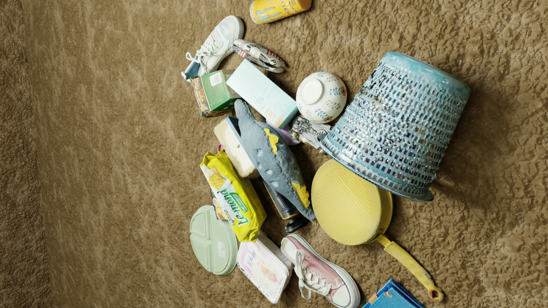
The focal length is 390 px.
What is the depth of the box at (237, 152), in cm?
102.7
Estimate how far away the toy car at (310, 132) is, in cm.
88.2
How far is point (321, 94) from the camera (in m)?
0.810
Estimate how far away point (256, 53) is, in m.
0.931
